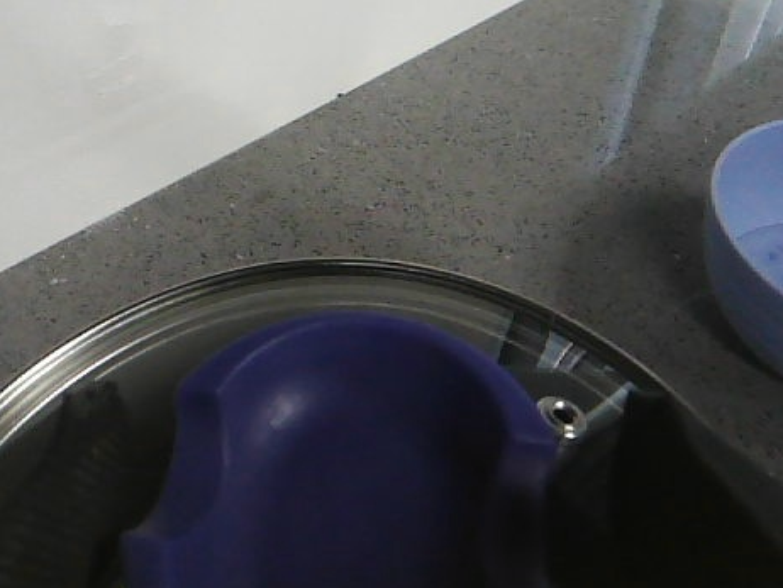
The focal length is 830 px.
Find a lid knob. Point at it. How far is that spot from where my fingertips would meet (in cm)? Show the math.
Where the fingertips would meet: at (374, 446), depth ≈ 11.6 cm
Lid knob: at (344, 487), depth ≈ 11.5 cm
Forward = object depth − fingertip depth = 11.5 − 11.6 = -0.1 cm
Right of the fingertips ≈ -0.4 cm
Down from the fingertips ≈ 0.5 cm
Total distance = √(forward² + right² + down²) = √((-0.1)² + (-0.4)² + 0.5²) = 0.6 cm
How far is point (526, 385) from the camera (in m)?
0.186
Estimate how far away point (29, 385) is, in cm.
18.0
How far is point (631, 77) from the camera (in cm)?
53.5
